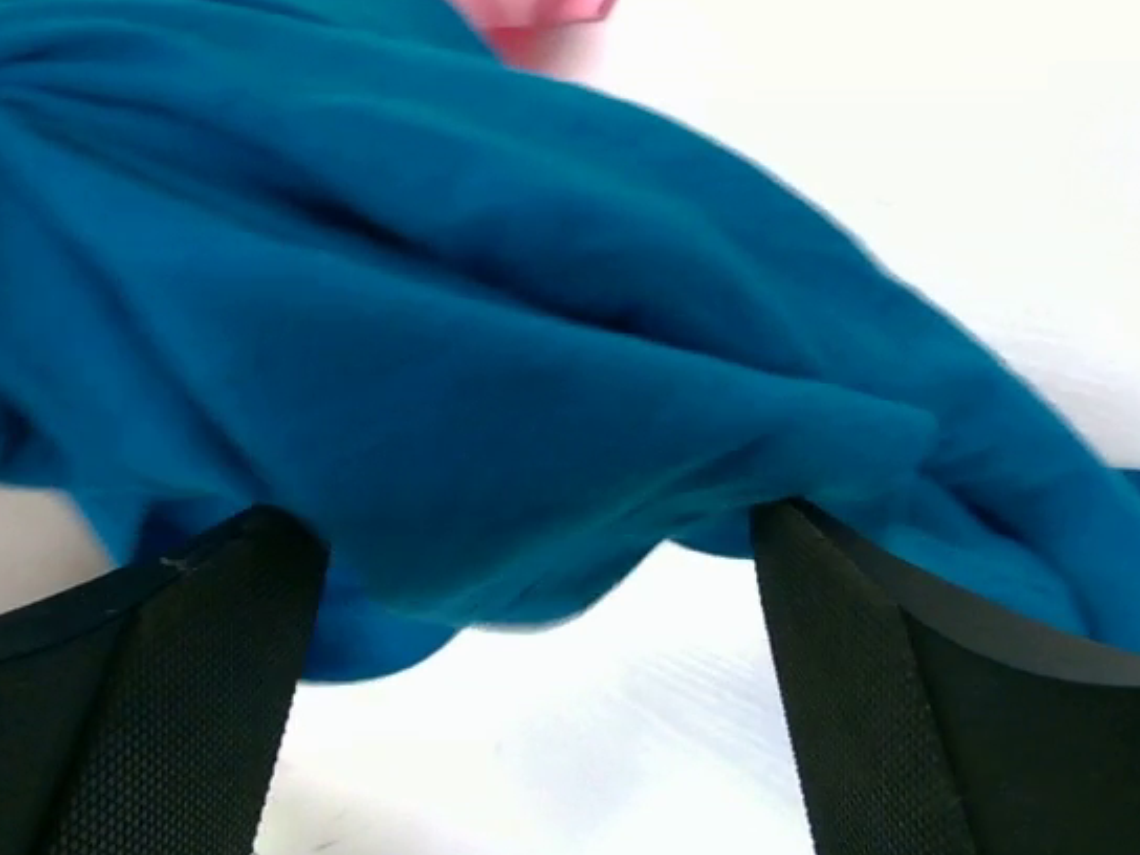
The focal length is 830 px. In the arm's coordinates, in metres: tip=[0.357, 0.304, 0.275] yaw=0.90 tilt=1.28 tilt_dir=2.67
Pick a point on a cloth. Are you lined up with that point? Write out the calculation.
Cloth: at (239, 237)
Spot straight below the gripper: (539, 499)
Error right in the picture ≈ 0.006 m (as if seen from straight overhead; perspective puts the point's pixel left of the landing spot)
Error up in the picture ≈ 0.019 m
Picture right, in the arm's axes = (cos(yaw), sin(yaw)) = (cos(0.90), sin(0.90)) = (0.622, 0.783)
Picture up, in the arm's axes = (-sin(yaw), cos(yaw)) = (-0.783, 0.622)
Move = error right · picture right + error up · picture up = 0.006 · (0.622, 0.783) + 0.019 · (-0.783, 0.622) = (-0.011, 0.017) m
Target = tip + move = (0.357, 0.304) + (-0.011, 0.017) = (0.346, 0.321) m
Length of the move = √((-0.011)² + 0.017²) = 0.02025 m
Lined up (within 0.02 m)? 0.02025 ≥ 0.02, so no
